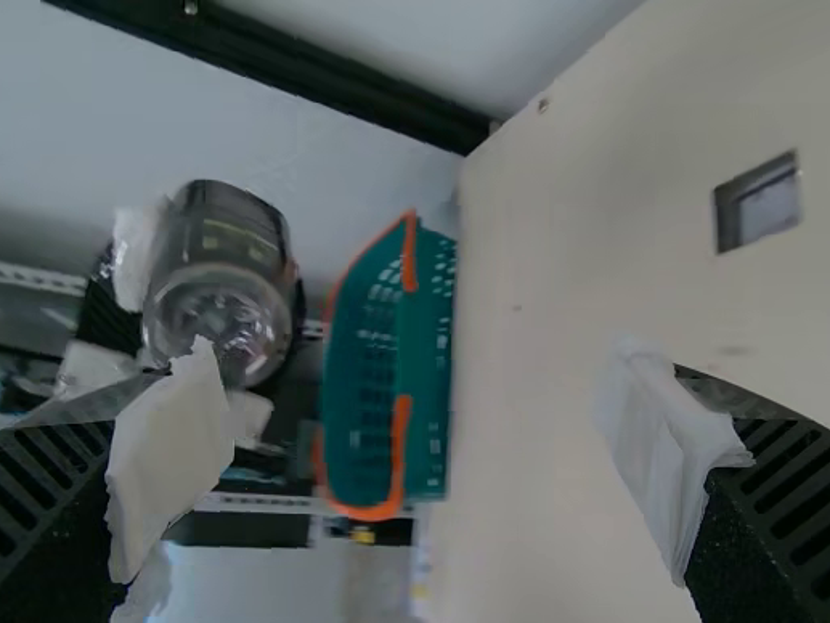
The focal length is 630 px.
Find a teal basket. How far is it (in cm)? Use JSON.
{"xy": [381, 458], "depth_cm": 93.7}
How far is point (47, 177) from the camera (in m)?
0.971
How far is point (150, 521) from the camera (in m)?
0.091
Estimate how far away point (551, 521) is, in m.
0.550
